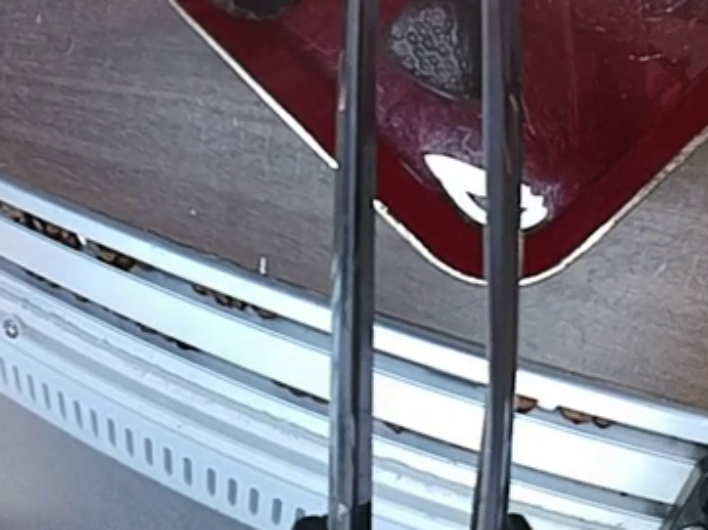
Which has the larger depth value, the point at column 448, row 22 or the point at column 171, row 460?
a. the point at column 171, row 460
b. the point at column 448, row 22
Answer: a
What's the z-distance of the point at column 26, row 321 from the camera?
a. 551 mm
b. 299 mm
Answer: b
I'd like the distance from the camera to the point at column 169, row 311.
a. 263 mm
b. 132 mm
c. 525 mm
Answer: a
